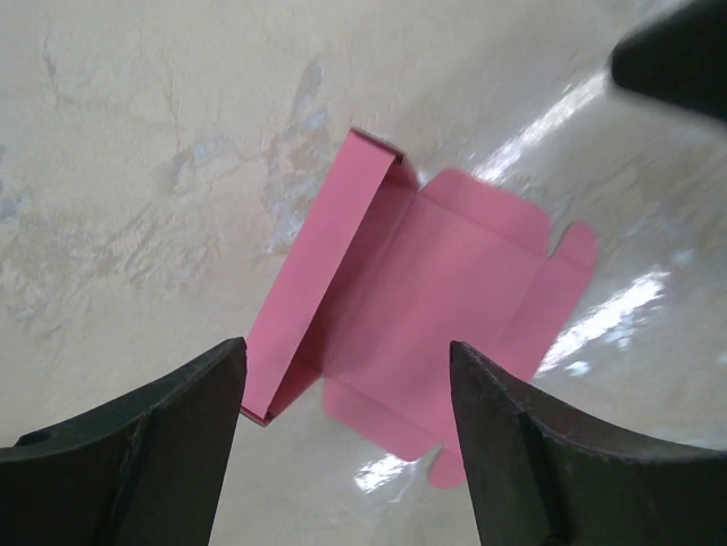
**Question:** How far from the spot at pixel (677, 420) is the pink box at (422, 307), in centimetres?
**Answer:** 14

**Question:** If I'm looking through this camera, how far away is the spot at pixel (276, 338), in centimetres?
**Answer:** 19

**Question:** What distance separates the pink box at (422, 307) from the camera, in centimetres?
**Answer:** 25

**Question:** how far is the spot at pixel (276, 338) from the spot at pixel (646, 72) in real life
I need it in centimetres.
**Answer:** 15

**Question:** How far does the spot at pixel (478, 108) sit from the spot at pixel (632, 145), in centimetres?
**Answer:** 8

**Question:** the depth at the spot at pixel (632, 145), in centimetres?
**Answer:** 23

